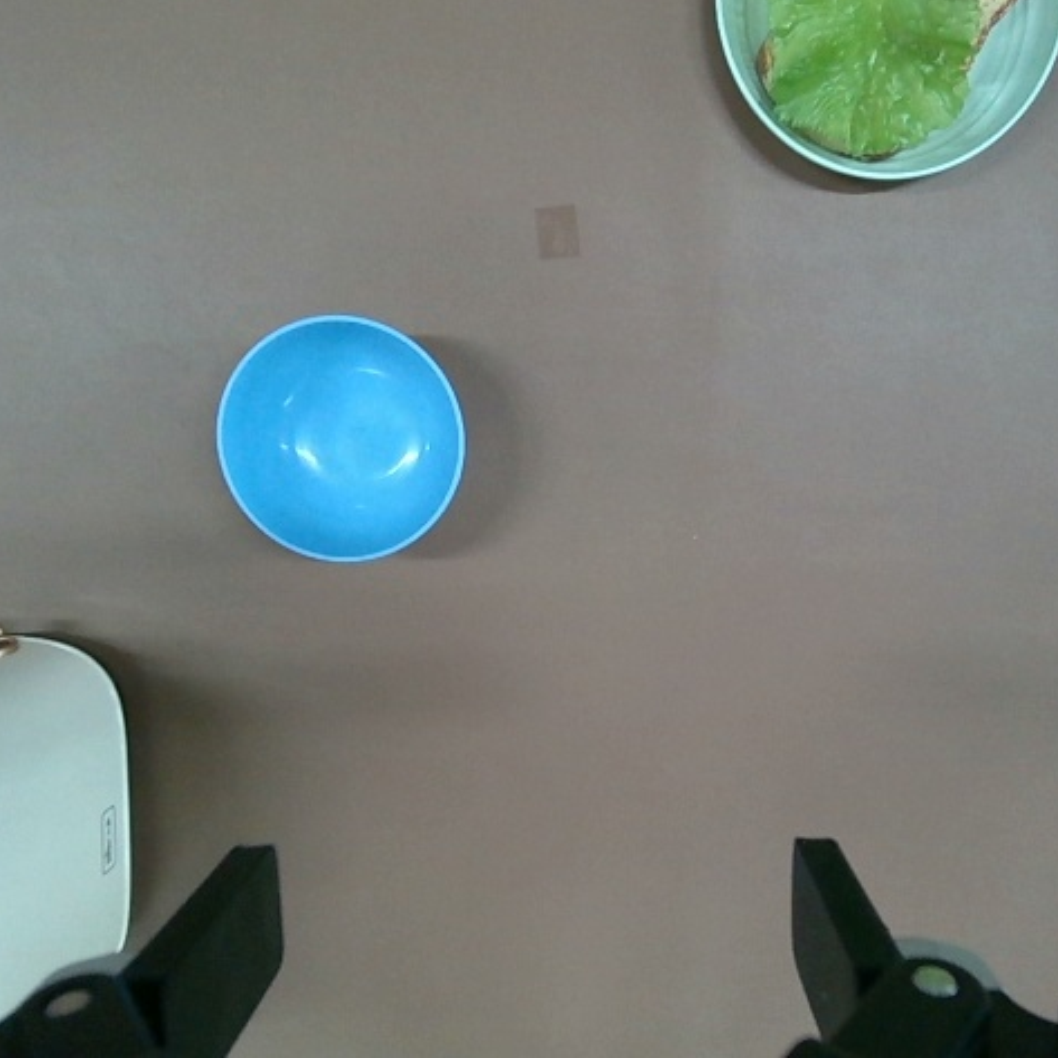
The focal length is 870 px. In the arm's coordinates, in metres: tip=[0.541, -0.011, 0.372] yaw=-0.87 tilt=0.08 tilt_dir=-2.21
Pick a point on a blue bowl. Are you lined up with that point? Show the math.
Blue bowl: at (343, 421)
Where the gripper would land: (566, 527)
Offset right in the picture ≈ -0.133 m
Offset up in the picture ≈ 0.069 m
Picture right, in the arm's axes = (cos(yaw), sin(yaw)) = (cos(-0.87), sin(-0.87)) = (0.645, -0.764)
Picture up, in the arm's axes = (-sin(yaw), cos(yaw)) = (0.764, 0.645)
Move = offset right × picture right + offset up × picture up = -0.133 × (0.645, -0.764) + 0.069 × (0.764, 0.645) = (-0.033, 0.146) m
Goal = tip + move = (0.541, -0.011) + (-0.033, 0.146) = (0.508, 0.135) m
Distance to move = √((-0.033)² + 0.146²) = 0.150 m
Lined up (within 0.02 m)? 0.150 ≥ 0.02, so no
